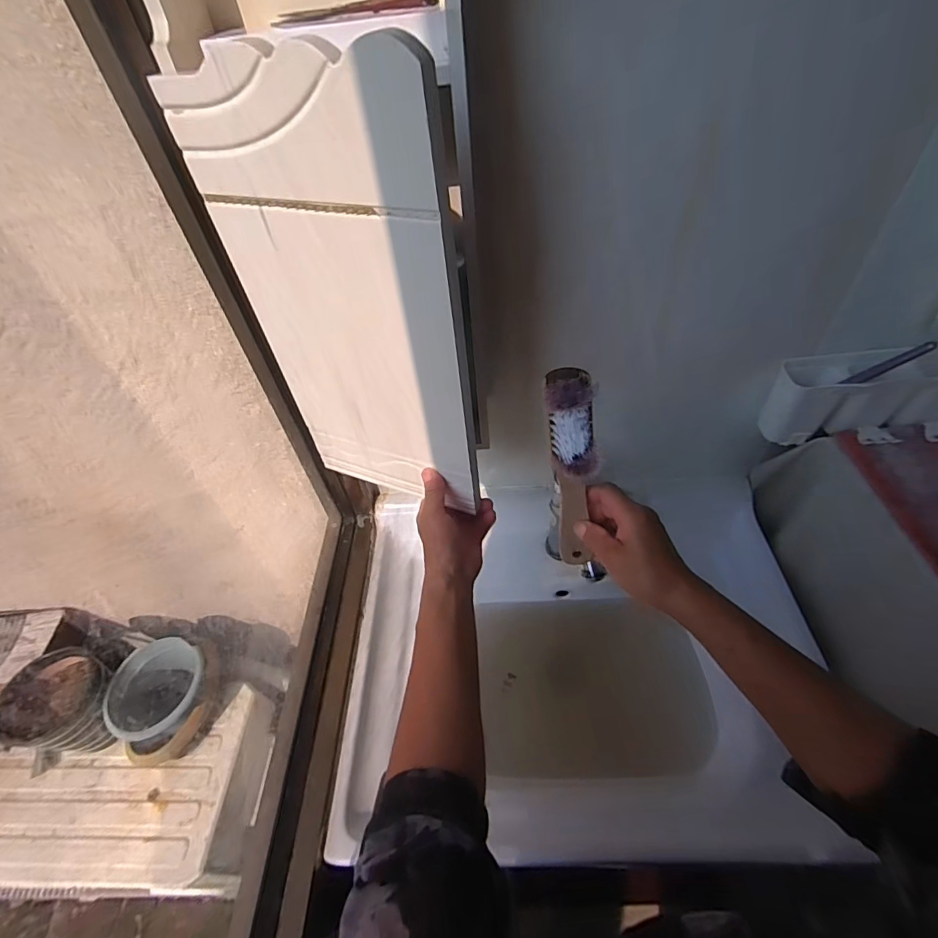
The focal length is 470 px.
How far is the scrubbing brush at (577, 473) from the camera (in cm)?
42.2
